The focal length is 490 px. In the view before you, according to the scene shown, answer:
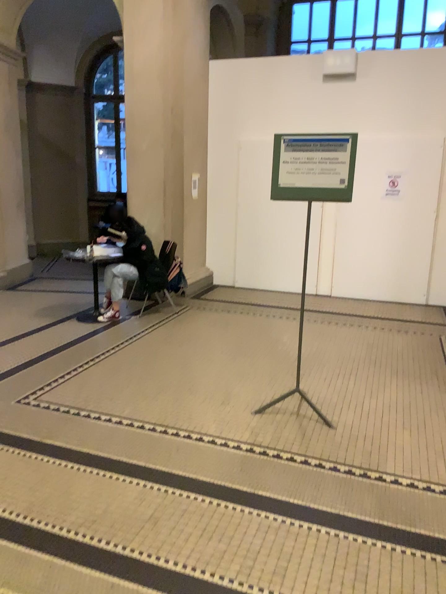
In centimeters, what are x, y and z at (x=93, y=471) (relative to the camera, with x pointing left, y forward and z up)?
(68, 260, -95)

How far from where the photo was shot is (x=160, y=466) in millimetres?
2662

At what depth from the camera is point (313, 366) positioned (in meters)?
4.22

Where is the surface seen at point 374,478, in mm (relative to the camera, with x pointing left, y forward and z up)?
(-811, 2633, -1002)

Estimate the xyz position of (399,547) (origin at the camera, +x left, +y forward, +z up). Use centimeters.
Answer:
(-76, 211, -110)

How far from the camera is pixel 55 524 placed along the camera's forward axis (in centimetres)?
220

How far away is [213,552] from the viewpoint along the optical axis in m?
2.07

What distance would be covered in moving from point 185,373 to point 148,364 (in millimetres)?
377

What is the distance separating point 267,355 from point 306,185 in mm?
1896

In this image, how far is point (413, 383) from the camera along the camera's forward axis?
12.7 ft

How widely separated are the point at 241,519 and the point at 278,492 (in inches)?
12.0

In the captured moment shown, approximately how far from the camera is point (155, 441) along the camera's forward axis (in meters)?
2.93

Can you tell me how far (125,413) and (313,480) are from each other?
4.34ft

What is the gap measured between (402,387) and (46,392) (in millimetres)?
2657

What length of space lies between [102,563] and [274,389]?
197 cm

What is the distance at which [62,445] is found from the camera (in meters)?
2.84

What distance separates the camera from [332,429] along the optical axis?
3133 millimetres

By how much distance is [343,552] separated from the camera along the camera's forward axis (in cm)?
207
